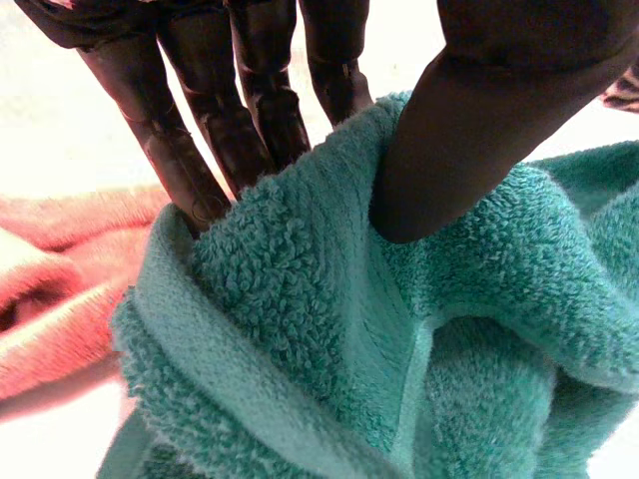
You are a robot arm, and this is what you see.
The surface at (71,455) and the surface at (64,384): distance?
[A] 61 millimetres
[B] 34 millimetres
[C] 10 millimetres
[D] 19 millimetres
B
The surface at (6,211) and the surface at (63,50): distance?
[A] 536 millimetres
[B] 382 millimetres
B
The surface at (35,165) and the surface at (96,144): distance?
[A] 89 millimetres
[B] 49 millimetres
A
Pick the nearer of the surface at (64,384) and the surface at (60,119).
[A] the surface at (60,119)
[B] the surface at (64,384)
B
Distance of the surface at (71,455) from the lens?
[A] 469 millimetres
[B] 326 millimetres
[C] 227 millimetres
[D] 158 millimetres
D
